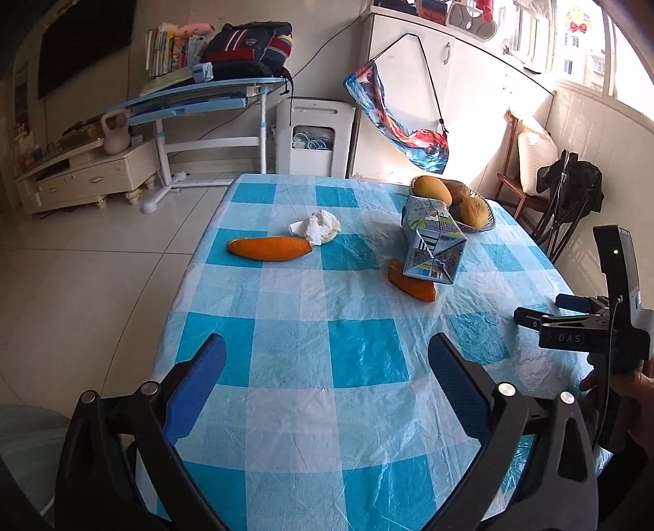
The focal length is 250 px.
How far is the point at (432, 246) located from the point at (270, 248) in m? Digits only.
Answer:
0.139
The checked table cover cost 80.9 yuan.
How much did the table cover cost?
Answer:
The table cover cost 80.9 yuan.
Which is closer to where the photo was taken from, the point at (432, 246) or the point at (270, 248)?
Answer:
point at (432, 246)
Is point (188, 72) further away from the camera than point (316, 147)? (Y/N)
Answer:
N
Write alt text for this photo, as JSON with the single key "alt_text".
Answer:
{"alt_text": "A table with a blue and white checked cloth in a tiled room, seen between black gripper jaws, with a few items on top and white cabinets behind."}
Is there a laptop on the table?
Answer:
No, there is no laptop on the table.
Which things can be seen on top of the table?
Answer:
The table holds two long orange objects, a crumpled white tissue, a patterned box and a basket of round brownish-yellow items.
